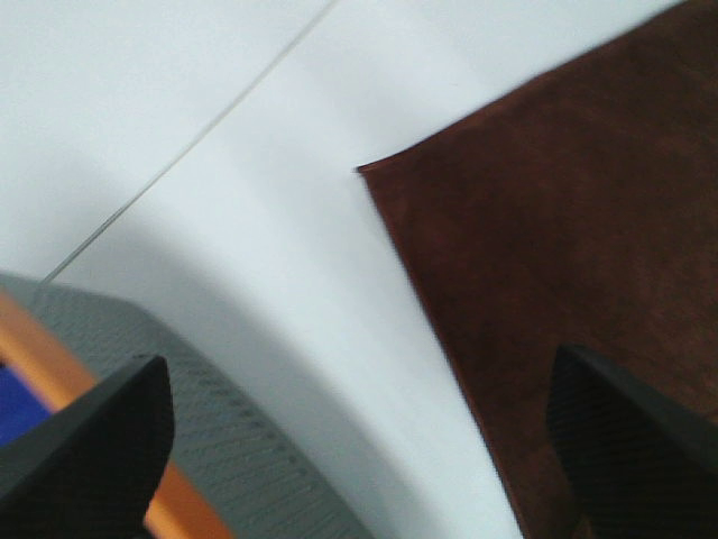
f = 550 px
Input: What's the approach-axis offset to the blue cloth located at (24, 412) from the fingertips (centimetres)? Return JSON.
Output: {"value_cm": 22.3}
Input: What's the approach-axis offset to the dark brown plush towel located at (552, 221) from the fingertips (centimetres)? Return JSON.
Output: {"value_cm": 25.3}
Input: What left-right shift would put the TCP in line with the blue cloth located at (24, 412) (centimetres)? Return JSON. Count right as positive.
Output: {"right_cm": -22.8}
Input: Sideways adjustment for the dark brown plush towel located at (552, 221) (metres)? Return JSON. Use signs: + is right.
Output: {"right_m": 0.136}
